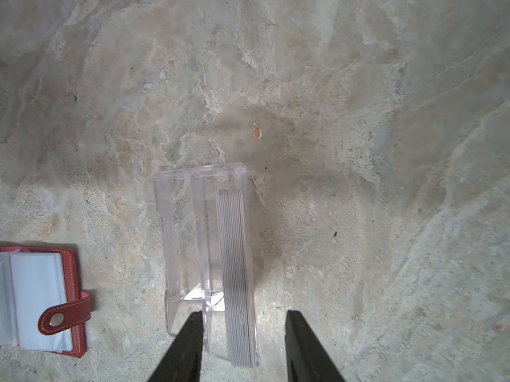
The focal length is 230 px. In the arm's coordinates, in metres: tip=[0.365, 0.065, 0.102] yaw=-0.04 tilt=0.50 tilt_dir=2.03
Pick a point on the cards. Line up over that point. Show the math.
Cards: at (235, 275)
Where the gripper would land: (269, 260)
Error right in the image ≈ -0.013 m
Error up in the image ≈ 0.006 m, ignoring height (the point only appears below the landing spot because of the viewpoint)
Image right, in the arm's axes = (cos(yaw), sin(yaw)) = (cos(-0.04), sin(-0.04)) = (0.999, -0.040)
Image up, in the arm's axes = (-sin(yaw), cos(yaw)) = (0.040, 0.999)
Move = error right × image right + error up × image up = -0.013 × (0.999, -0.040) + 0.006 × (0.040, 0.999) = (-0.013, 0.007) m
Target = tip + move = (0.365, 0.065) + (-0.013, 0.007) = (0.352, 0.072) m
Distance to move = √((-0.013)² + 0.007²) = 0.015 m
Lined up already (within 0.02 m)? 0.015 < 0.02, so yes
